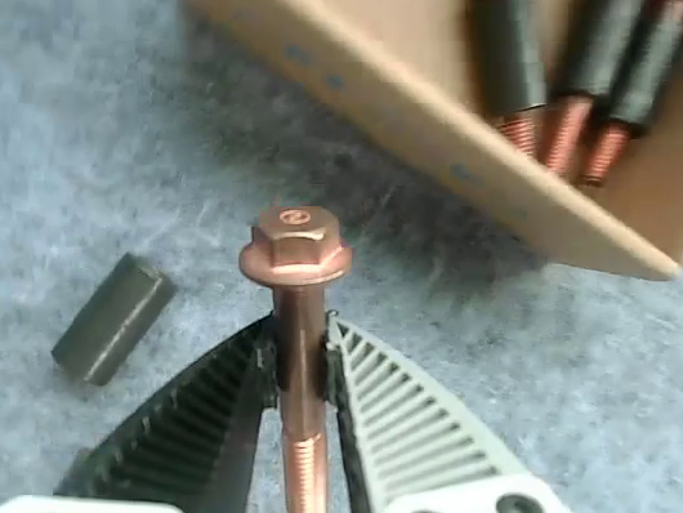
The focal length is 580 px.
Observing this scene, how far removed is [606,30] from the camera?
18.6 centimetres

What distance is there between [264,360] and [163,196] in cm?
7.6

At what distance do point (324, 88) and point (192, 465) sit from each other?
0.11 meters

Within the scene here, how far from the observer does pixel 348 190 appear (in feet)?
0.61

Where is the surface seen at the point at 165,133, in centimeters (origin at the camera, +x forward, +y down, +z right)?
(16.8, -3.6, -5.1)

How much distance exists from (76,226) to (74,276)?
1.4cm

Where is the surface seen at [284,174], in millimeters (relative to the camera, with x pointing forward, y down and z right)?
(179, -25, -18)

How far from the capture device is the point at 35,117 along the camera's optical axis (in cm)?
15.8

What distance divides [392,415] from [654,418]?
0.585 feet

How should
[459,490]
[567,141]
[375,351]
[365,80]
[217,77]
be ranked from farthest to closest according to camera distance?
[567,141], [217,77], [365,80], [375,351], [459,490]

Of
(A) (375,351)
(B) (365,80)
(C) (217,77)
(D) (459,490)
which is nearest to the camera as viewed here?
(D) (459,490)

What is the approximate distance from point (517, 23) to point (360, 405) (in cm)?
13.0

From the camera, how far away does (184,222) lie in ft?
0.56

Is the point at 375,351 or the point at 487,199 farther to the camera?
the point at 487,199

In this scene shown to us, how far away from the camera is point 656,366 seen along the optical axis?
22.8 cm

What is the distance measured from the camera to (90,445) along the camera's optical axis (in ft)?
0.56

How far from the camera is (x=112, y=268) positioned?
16.8cm

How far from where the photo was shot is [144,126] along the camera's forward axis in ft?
0.55

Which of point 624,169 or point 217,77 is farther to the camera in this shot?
point 624,169

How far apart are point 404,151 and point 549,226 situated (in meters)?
0.05

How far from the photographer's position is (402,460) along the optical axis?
8.6 cm

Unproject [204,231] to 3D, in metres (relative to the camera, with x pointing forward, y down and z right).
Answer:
(0.174, -0.008, -0.041)

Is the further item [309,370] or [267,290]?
[267,290]
